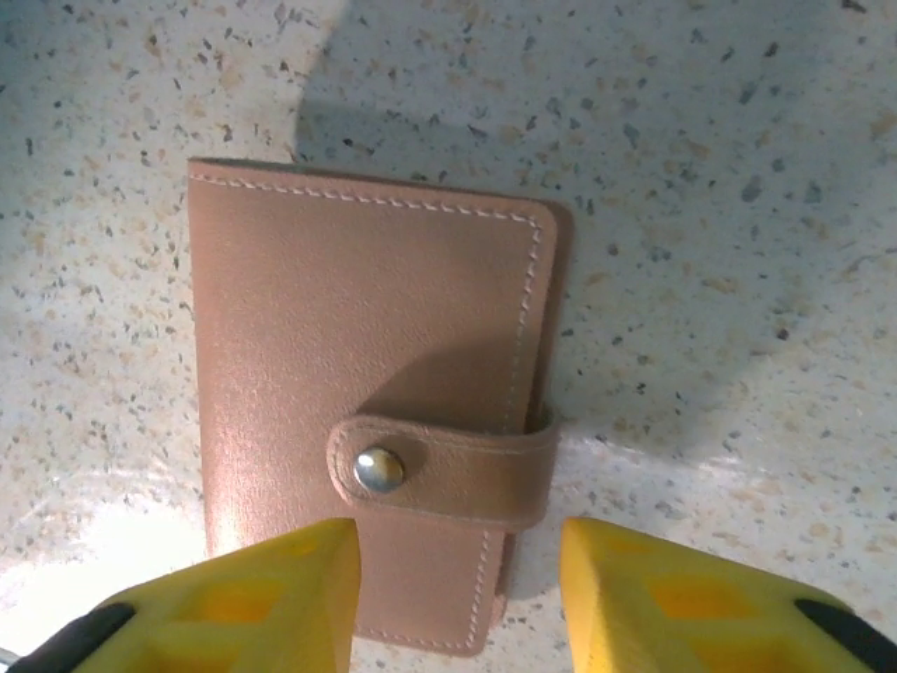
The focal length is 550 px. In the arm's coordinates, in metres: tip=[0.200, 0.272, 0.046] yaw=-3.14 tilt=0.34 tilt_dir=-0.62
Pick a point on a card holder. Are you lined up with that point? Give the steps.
Card holder: pixel (379, 316)
Going straight down, the gripper lands at: (477, 505)
Offset right in the image ≈ -0.018 m
Offset up in the image ≈ 0.036 m
Image right, in the arm's axes = (cos(yaw), sin(yaw)) = (cos(-3.14), sin(-3.14)) = (-1.000, -0.002)
Image up, in the arm's axes = (-sin(yaw), cos(yaw)) = (0.002, -1.000)
Move = offset right * image right + offset up * image up = -0.018 * (-1.000, -0.002) + 0.036 * (0.002, -1.000) = (0.018, -0.036) m
Goal = tip + move = (0.200, 0.272) + (0.018, -0.036) = (0.218, 0.236) m
Length of the move = sqrt(0.018^2 + (-0.036)^2) = 0.040 m
Lined up (within 0.02 m)? 0.040 >= 0.02, so no
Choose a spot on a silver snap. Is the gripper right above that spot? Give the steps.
Silver snap: pixel (379, 466)
Going straight down, the gripper lands at: (477, 505)
Offset right in the image ≈ -0.018 m
Offset up in the image ≈ 0.008 m
Image right, in the arm's axes = (cos(yaw), sin(yaw)) = (cos(-3.14), sin(-3.14)) = (-1.000, -0.002)
Image up, in the arm's axes = (-sin(yaw), cos(yaw)) = (0.002, -1.000)
Move = offset right * image right + offset up * image up = -0.018 * (-1.000, -0.002) + 0.008 * (0.002, -1.000) = (0.018, -0.008) m
Goal = tip + move = (0.200, 0.272) + (0.018, -0.008) = (0.218, 0.264) m
Length of the move = sqrt(0.018^2 + (-0.008)^2) = 0.01970 m
Lined up (within 0.02 m)? 0.01970 < 0.02, so yes
